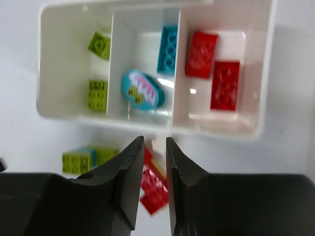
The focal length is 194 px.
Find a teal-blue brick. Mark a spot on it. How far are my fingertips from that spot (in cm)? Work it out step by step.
Where the fingertips would meet: at (154, 141), depth ~ 14.9 cm
Teal-blue brick: at (168, 48), depth ~ 25.8 cm
Ahead = object depth - fingertip depth = 25.8 - 14.9 = 10.9 cm
Right of the fingertips ~ 1.5 cm
Down from the fingertips ~ -11.1 cm
Straight-line distance = sqrt(ahead**2 + right**2 + down**2) = sqrt(10.9**2 + 1.5**2 + (-11.1)**2) = 15.6 cm
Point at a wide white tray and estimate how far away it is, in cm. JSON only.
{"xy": [59, 110], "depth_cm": 26.9}
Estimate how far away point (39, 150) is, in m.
0.373
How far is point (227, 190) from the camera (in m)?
0.032
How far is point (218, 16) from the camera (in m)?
0.222
